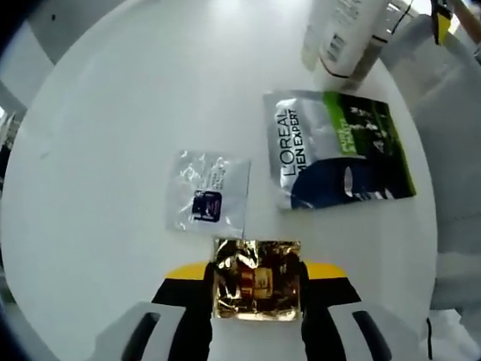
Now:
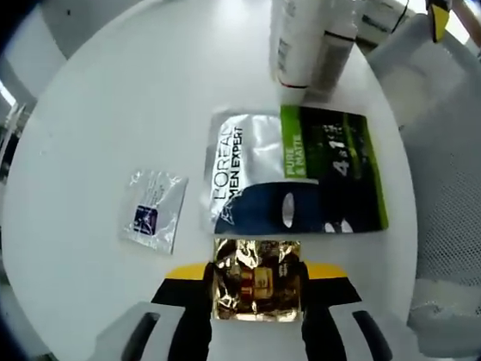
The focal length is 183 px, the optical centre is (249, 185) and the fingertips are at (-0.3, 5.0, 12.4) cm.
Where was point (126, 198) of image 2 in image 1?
[175, 185]
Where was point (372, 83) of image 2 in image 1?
[385, 74]
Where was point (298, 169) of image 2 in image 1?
[350, 146]
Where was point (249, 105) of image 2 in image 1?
[294, 90]
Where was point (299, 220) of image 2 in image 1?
[355, 190]
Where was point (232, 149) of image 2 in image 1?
[292, 129]
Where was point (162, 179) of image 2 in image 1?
[221, 161]
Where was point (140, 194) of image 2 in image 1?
[194, 178]
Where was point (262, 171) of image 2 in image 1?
[322, 149]
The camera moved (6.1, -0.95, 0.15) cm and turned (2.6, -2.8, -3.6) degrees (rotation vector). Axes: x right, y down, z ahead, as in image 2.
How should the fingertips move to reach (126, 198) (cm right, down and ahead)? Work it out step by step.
Match in image 1: (175, 185)
Lens distortion: too large to triangulate
Depth ≈ 14.1 cm
Right of the camera ≈ -11.4 cm
Down from the camera ≈ 1.2 cm
From the fingertips = (right, down, depth) - fingertips = (-11.4, 1.2, 14.1) - (-0.3, 5.0, 12.4) = (-11.1, -3.8, 1.7) cm
Would the fingertips close on that exact spot? no
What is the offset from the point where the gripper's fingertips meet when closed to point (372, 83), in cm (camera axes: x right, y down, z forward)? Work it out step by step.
Match in image 1: (385, 74)
Lens distortion: too large to triangulate
Depth ≈ 18.4 cm
Right of the camera ≈ 17.2 cm
Down from the camera ≈ -14.4 cm
From the fingertips = (right, down, depth) - fingertips = (17.2, -14.4, 18.4) - (-0.3, 5.0, 12.4) = (17.5, -19.4, 6.0) cm
Would the fingertips close on that exact spot? no
